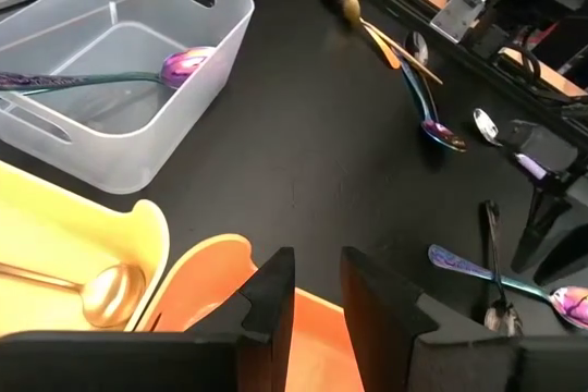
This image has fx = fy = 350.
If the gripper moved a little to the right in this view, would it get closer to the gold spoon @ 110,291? no
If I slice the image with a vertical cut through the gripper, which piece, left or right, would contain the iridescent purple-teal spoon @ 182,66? left
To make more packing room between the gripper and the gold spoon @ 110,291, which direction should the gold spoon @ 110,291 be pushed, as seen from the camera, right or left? left
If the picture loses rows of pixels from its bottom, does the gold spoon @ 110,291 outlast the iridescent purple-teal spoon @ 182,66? no
